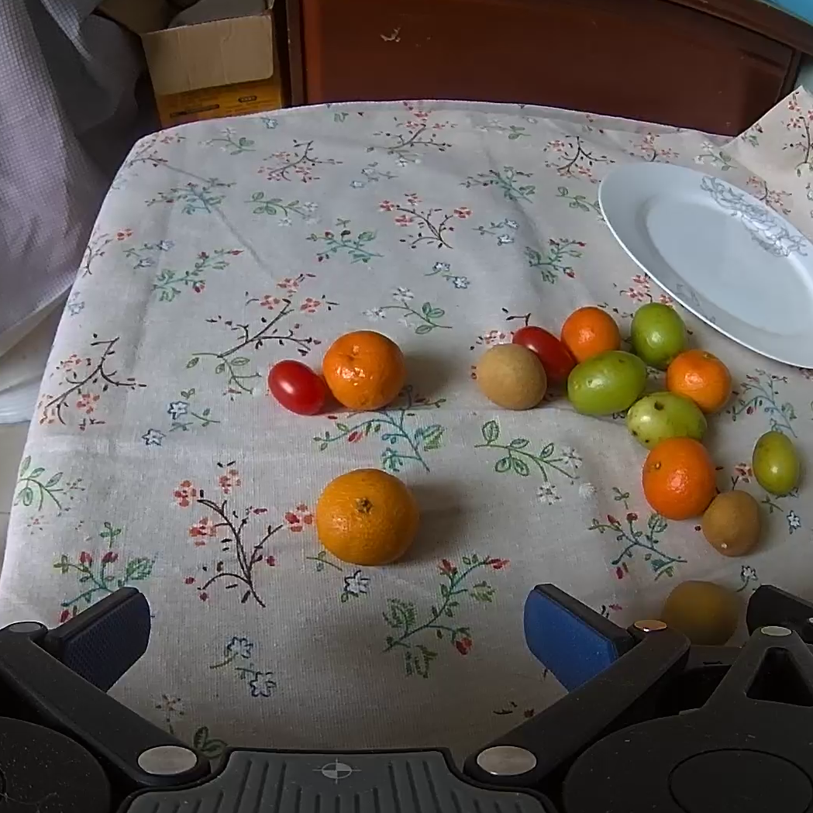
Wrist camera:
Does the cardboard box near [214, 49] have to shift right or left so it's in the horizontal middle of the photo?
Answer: right
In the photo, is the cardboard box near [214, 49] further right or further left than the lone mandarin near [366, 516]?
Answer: left
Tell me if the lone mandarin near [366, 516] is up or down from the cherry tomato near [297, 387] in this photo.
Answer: down
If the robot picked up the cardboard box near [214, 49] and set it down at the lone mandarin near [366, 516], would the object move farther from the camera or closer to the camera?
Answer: closer
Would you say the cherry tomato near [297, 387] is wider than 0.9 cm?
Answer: yes
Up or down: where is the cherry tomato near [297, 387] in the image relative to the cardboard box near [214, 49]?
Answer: down
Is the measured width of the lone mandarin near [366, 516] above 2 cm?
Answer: yes
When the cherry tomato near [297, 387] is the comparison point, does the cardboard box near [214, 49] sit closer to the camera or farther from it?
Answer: farther
